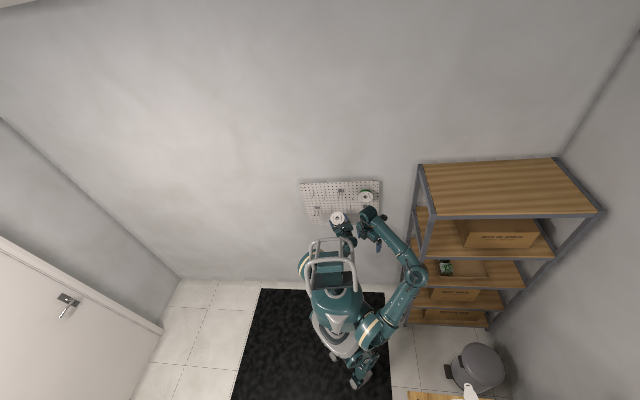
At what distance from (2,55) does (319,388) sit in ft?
9.127

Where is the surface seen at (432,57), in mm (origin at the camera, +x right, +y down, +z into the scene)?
(464, -588, 1036)

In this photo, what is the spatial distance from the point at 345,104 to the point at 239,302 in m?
2.257

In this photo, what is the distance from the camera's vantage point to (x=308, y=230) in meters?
1.978

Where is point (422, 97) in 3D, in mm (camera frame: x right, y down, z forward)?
(472, -472, 1155)

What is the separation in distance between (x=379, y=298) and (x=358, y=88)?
1.955 metres

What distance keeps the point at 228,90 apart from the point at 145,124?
1.917ft

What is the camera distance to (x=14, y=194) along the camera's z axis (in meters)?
1.538

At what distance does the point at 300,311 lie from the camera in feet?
7.959

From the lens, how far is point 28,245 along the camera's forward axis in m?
1.595

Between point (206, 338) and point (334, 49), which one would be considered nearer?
point (334, 49)

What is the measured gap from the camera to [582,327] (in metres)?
1.182

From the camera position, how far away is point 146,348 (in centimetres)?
229.5

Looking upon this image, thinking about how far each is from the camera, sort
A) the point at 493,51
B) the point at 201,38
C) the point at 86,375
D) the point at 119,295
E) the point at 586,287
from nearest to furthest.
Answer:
the point at 493,51 < the point at 201,38 < the point at 586,287 < the point at 86,375 < the point at 119,295

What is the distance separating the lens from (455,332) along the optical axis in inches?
83.21

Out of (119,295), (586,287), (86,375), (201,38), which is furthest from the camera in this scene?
(119,295)

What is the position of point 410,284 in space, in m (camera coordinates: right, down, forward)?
(0.348, 0.325, 0.966)

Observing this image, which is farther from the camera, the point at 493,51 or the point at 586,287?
the point at 586,287

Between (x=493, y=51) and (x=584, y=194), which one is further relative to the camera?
(x=584, y=194)

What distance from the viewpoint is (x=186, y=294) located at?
2.743m

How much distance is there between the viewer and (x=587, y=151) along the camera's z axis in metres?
1.128

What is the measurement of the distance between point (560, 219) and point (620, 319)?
0.480 metres

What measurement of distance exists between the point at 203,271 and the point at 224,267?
306 mm
